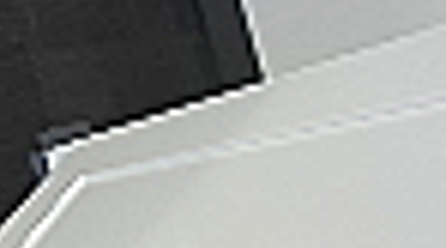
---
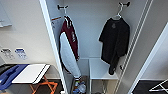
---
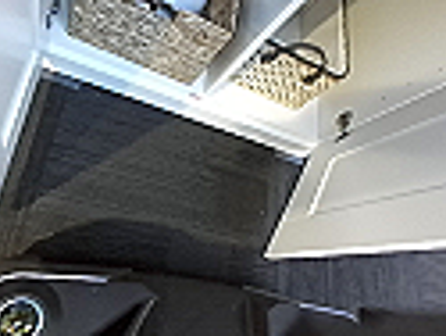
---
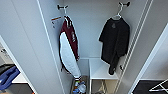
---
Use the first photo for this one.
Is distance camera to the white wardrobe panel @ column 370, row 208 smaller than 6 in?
no
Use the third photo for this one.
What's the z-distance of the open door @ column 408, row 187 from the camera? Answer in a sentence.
The estimated depth of the open door @ column 408, row 187 from the camera is 23.0 in.
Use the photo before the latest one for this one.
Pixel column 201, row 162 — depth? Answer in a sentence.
The distance from the camera to pixel column 201, row 162 is 33.5 in.
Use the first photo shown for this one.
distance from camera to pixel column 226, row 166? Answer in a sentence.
Pixel column 226, row 166 has a depth from the camera of 19.5 in.
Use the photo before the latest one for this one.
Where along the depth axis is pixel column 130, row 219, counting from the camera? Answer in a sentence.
The depth at pixel column 130, row 219 is 27.9 in.
